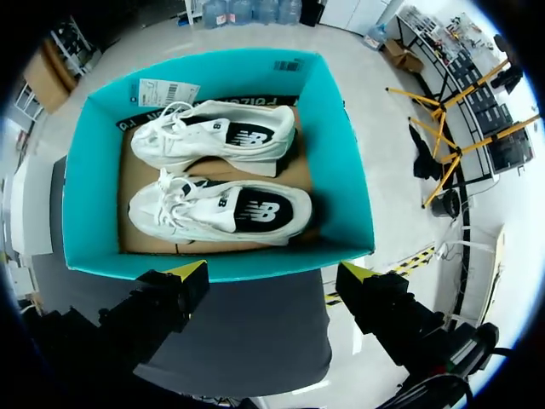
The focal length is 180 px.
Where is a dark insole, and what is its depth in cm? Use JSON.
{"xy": [260, 210], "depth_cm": 20.5}
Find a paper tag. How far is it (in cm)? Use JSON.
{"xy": [156, 93], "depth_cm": 21.7}
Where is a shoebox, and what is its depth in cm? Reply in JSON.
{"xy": [347, 217], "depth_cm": 21.1}
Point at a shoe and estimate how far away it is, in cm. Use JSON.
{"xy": [250, 136], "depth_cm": 27.2}
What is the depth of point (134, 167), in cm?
27.8
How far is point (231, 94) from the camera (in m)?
0.277
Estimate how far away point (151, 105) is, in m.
0.242
